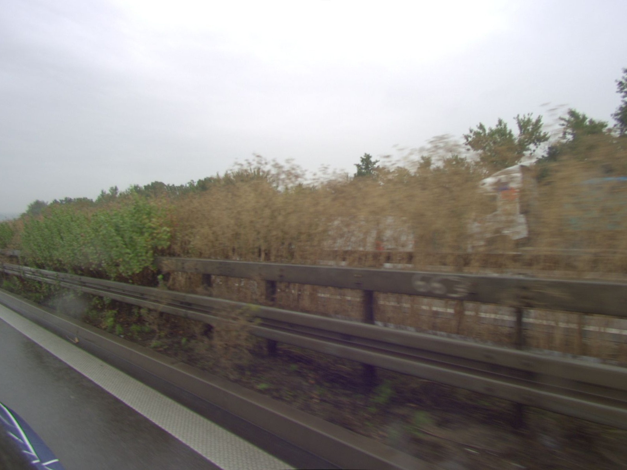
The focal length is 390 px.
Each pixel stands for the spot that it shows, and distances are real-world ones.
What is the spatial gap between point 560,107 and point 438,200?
1.33 meters

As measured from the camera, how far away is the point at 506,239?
294 centimetres

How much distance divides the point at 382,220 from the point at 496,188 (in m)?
0.95

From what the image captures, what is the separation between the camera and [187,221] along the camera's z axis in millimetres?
6346

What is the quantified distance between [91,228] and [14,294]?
4.14m

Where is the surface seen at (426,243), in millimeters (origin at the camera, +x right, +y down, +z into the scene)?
(983, 69, 3340)

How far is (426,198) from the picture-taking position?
126 inches

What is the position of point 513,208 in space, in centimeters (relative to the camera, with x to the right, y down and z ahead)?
(161, -21, 309)

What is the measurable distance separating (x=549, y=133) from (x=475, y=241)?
3.32ft

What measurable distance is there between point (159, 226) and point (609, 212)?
538 centimetres

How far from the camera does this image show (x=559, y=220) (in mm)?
2801

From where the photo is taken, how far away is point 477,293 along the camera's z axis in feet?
8.79

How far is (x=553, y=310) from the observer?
7.64ft

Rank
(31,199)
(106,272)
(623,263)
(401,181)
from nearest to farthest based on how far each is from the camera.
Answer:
1. (623,263)
2. (401,181)
3. (106,272)
4. (31,199)

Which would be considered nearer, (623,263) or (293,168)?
(623,263)

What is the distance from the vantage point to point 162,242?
5882 mm

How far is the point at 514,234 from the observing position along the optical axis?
9.71 feet

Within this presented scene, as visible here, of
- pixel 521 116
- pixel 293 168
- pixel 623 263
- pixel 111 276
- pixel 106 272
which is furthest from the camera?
pixel 111 276

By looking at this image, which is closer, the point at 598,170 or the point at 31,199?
the point at 598,170

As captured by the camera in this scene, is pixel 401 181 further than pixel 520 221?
Yes

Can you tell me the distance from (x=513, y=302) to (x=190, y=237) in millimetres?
4718

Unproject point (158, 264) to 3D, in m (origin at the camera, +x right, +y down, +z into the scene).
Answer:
(-2.28, 0.42, 5.85)

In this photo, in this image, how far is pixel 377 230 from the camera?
11.6 ft
